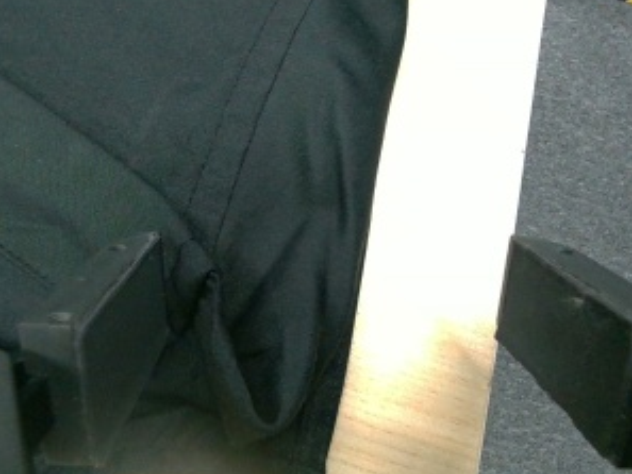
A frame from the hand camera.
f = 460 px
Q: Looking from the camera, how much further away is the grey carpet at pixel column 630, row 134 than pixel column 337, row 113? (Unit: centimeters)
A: 84.0 cm
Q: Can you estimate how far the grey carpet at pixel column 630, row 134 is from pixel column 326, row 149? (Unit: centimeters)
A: 107.4 cm
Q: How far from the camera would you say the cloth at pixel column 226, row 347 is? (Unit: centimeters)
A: 8.7 cm
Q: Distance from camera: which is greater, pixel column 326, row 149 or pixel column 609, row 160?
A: Pixel column 609, row 160
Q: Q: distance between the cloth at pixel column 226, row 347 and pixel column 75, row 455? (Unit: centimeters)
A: 3.1 cm
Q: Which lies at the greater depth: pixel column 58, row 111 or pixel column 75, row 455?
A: Pixel column 58, row 111
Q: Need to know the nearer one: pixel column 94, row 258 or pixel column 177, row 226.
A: Pixel column 94, row 258
